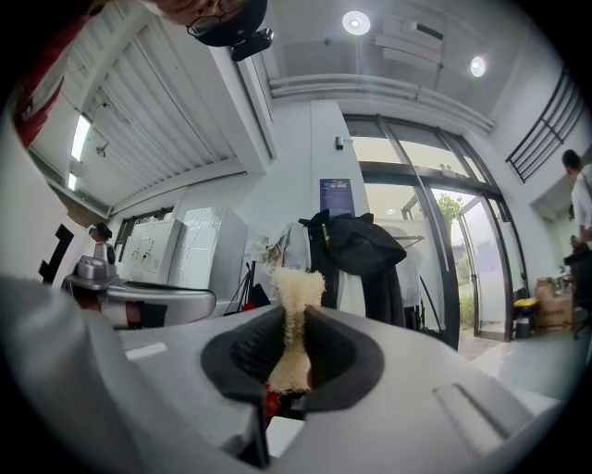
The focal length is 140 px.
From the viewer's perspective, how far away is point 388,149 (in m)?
2.020

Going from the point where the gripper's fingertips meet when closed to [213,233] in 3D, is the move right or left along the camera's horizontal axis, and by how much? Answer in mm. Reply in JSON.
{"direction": "left", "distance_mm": 580}

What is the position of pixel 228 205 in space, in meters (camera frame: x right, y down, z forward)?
(-0.789, -0.359, 1.457)

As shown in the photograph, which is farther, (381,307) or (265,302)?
(265,302)

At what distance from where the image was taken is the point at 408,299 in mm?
637

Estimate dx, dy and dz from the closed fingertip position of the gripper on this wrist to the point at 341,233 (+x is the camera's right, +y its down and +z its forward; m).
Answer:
(0.219, -0.067, 0.541)

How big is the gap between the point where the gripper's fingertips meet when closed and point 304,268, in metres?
0.606

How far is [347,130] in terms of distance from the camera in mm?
1683

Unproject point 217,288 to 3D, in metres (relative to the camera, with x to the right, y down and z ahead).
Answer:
(-0.541, 0.351, 0.834)

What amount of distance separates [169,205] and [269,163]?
6.644 ft

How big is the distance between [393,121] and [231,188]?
3908 millimetres

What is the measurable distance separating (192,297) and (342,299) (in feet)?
1.871

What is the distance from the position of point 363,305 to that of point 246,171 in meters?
1.729

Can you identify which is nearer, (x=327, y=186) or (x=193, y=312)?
(x=193, y=312)

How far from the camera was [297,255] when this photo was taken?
752mm

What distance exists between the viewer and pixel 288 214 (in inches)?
50.21

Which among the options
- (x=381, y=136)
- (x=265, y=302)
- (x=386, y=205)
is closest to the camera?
(x=265, y=302)

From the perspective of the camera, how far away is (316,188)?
133.6 cm

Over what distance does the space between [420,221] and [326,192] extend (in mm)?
1321

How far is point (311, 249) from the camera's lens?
0.797 meters

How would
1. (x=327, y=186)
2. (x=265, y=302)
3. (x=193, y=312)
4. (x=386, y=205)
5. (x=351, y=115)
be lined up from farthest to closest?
(x=351, y=115), (x=386, y=205), (x=327, y=186), (x=265, y=302), (x=193, y=312)

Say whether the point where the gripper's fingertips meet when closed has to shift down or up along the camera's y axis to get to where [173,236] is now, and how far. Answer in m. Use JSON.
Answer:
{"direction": "up", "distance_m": 0.054}

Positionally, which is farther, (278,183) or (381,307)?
(278,183)

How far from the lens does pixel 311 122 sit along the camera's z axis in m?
1.902

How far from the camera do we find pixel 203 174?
1655 mm

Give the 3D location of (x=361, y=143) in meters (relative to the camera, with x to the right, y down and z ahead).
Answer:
(1.182, -1.742, 2.162)

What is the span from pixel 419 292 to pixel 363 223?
518 mm
